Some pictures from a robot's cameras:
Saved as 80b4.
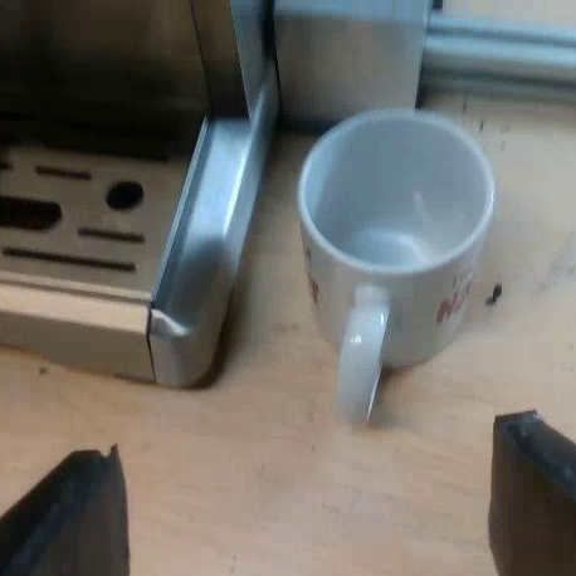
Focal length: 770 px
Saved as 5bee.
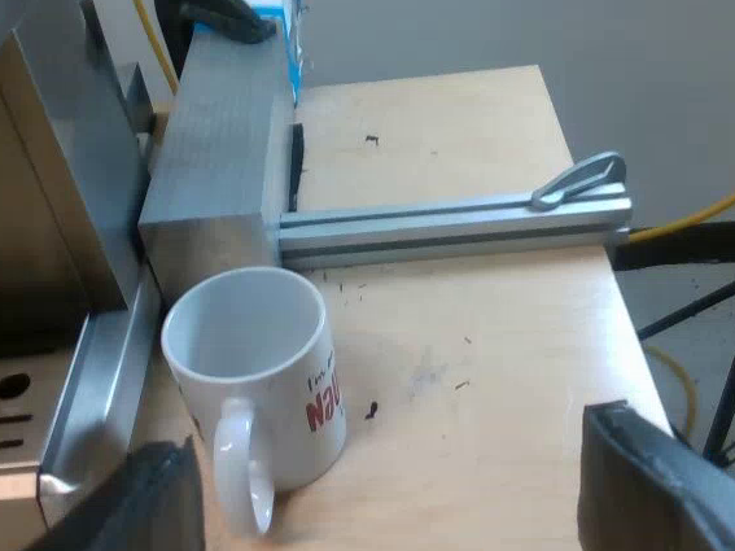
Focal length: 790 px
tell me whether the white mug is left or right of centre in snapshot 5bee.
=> Left.
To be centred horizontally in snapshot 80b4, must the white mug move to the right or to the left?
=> Left.
